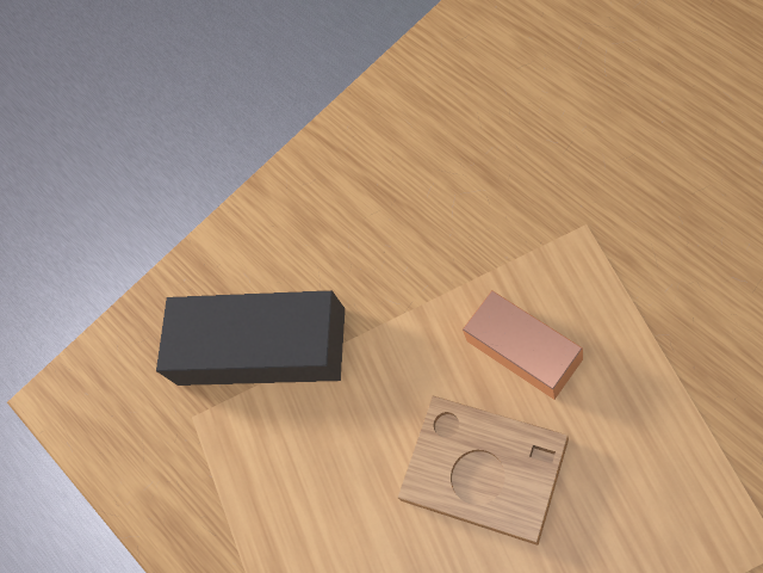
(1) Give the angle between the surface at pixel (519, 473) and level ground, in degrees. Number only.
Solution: 0
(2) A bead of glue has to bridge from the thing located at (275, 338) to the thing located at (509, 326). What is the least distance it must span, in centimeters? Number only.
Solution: 10.3
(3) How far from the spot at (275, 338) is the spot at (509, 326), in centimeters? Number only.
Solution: 18.2
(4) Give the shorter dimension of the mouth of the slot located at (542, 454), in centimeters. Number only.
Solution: 0.9
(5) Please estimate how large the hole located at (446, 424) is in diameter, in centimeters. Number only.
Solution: 2.0
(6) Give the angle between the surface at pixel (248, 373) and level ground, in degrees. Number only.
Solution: 88
